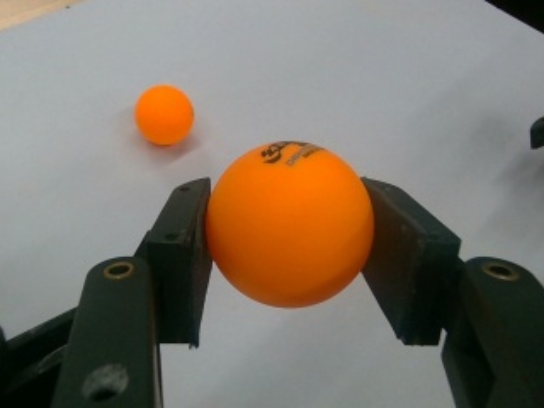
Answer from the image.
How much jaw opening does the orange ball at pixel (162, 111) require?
3.8 centimeters

